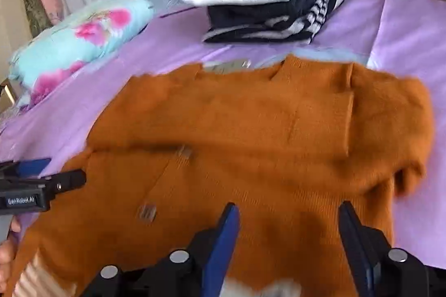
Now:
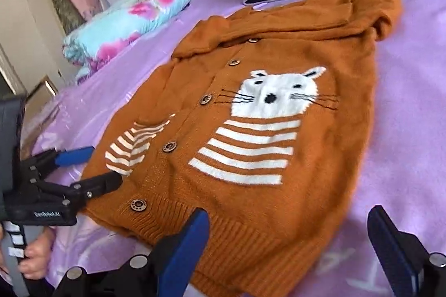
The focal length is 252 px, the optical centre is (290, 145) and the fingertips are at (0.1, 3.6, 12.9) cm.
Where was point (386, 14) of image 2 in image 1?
[416, 156]
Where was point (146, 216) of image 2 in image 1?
out of view
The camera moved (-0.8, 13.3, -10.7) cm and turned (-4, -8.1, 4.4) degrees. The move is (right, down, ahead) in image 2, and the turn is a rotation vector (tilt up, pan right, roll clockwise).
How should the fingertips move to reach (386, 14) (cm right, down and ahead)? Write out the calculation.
Same point in image 1: (416, 156)
Lens distortion: too large to triangulate
Depth ~ 23.1 cm
Right of the camera ~ 10.3 cm
Down from the camera ~ -14.0 cm
From the fingertips = (right, down, depth) - fingertips = (10.3, -14.0, 23.1) - (0.1, 3.6, 12.9) = (10.2, -17.6, 10.2) cm
Between the fingers? no
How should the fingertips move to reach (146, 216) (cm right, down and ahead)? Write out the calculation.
Same point in image 1: out of view, so can't triangulate
Depth ~ 14.5 cm
Right of the camera ~ -9.7 cm
Down from the camera ~ 4.8 cm
From the fingertips = (right, down, depth) - fingertips = (-9.7, 4.8, 14.5) - (0.1, 3.6, 12.9) = (-9.8, 1.2, 1.6) cm
Between the fingers? no
